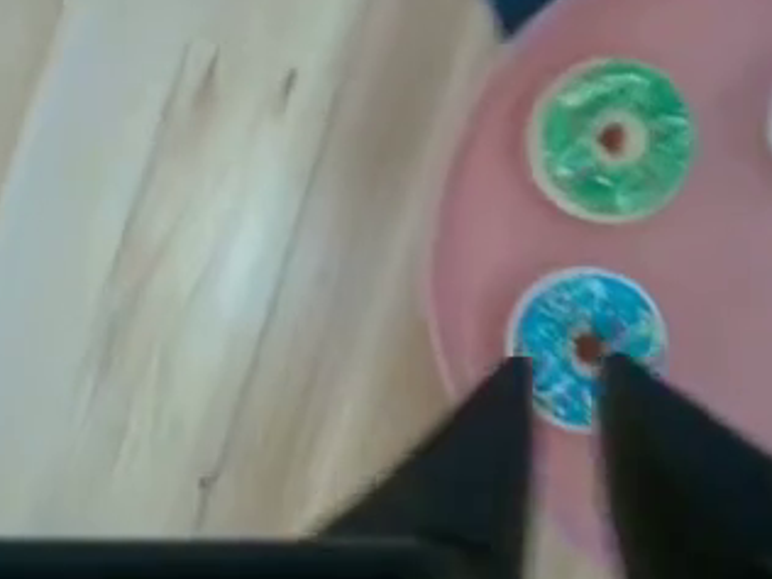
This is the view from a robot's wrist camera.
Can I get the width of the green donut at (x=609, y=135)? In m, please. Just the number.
0.049
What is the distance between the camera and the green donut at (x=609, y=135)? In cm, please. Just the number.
23.4
